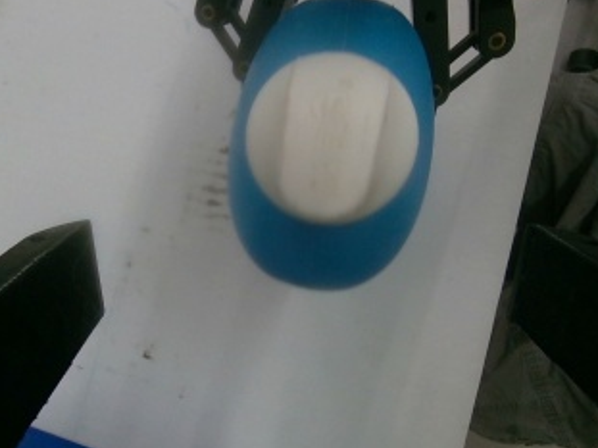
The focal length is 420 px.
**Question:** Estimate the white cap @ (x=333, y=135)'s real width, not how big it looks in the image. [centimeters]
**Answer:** about 3.3 centimeters

